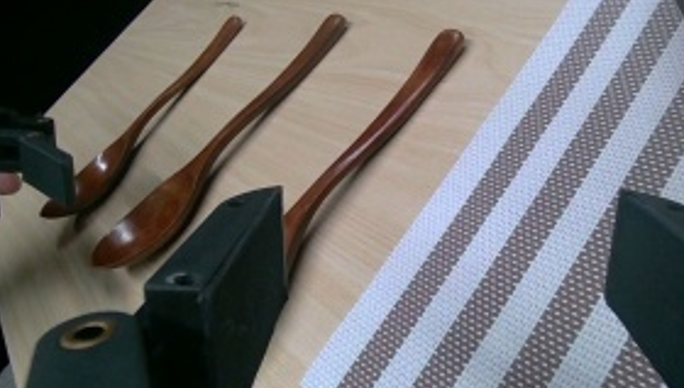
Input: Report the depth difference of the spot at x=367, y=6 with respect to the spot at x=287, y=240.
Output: 94 millimetres more distance.
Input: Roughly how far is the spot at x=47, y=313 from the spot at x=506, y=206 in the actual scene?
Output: 263 millimetres or so.
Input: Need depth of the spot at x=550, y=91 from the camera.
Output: Maybe 185 millimetres.
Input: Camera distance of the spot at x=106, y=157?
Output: 362 millimetres or so.
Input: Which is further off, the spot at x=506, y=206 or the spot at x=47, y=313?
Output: I think the spot at x=47, y=313.
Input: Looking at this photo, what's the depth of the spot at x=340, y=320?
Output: It's 184 millimetres away.
